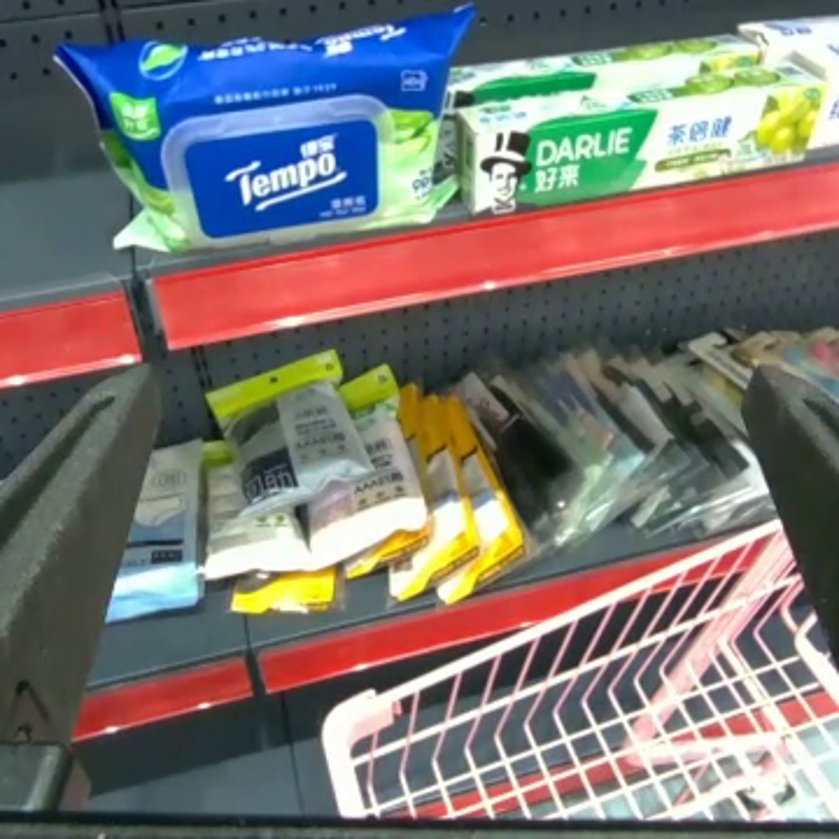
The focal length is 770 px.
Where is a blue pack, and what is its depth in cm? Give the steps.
Pixel: (269, 138)
Opposite edges: (105, 149), (439, 116)
Span in the image = √((439 − 105)² + (149 − 116)²) = 336 px
Actual span ≈ 16.9 cm
Depth = focal length × actual span ÷ span in the image = 770 × 16.9 ÷ 336 = 38.7 cm
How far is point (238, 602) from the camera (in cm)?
72.6
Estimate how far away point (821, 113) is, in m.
0.474
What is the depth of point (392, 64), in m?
0.365
